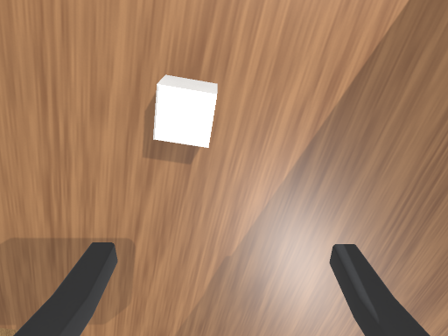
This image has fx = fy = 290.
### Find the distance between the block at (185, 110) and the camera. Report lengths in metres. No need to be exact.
0.13 m

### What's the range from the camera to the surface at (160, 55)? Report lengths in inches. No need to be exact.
6 in

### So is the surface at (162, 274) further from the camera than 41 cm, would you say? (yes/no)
no

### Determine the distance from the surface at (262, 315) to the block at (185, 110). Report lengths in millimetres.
182 mm

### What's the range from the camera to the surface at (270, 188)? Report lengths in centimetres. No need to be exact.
18 cm

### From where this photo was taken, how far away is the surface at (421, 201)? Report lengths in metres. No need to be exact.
0.19 m

